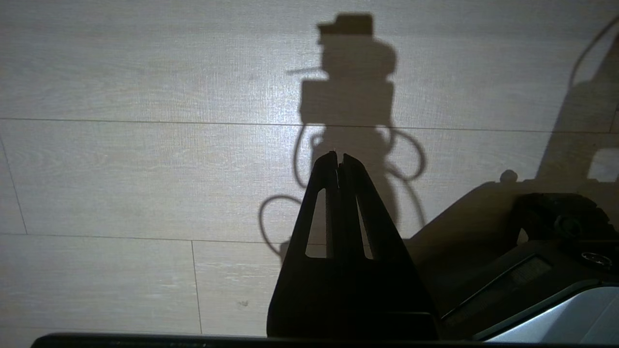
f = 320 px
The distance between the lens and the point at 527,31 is 42 cm.
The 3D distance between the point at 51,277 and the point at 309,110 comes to 55 cm.
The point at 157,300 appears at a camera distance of 57 cm.
